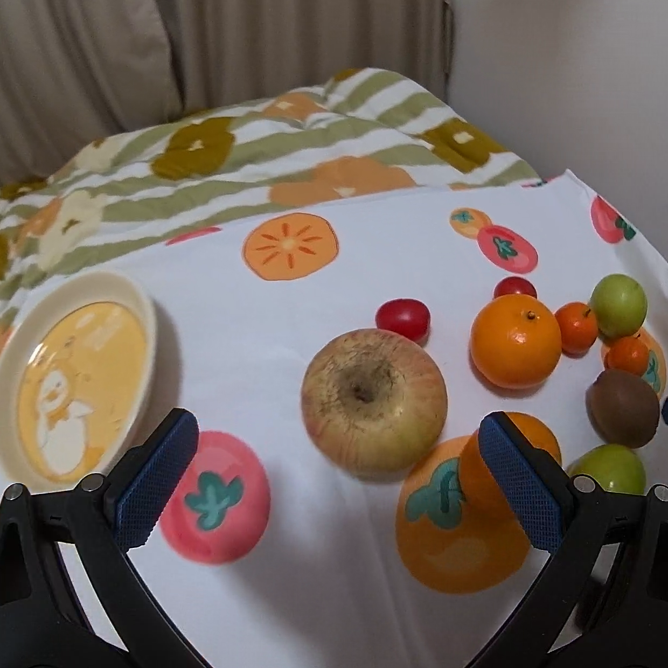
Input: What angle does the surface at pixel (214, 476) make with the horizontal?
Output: 0 deg
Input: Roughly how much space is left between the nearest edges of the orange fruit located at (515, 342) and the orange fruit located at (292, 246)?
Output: 5 inches
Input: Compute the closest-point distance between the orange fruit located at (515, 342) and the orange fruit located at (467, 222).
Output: 4 inches
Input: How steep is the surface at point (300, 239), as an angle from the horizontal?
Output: 1 deg
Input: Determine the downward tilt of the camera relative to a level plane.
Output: 58 deg
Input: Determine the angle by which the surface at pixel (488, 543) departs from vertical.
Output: 89 deg
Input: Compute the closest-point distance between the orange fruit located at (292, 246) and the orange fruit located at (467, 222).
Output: 4 inches
